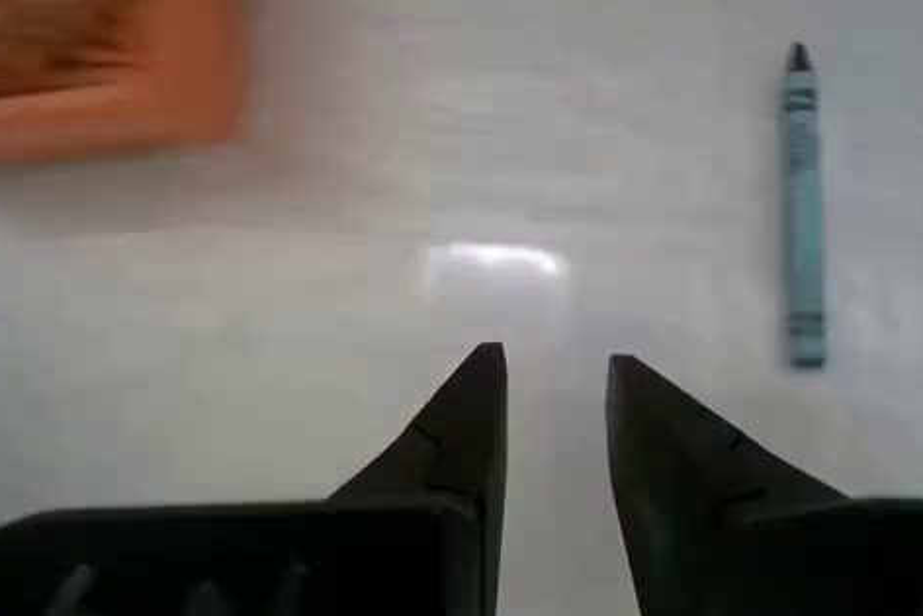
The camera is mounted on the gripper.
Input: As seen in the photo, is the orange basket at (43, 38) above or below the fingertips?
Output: above
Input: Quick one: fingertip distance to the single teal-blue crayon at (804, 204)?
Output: 117 mm
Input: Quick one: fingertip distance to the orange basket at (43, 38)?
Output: 229 mm
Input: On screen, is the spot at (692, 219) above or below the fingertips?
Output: above
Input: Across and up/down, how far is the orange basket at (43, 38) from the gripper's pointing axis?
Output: 171 mm left, 56 mm up
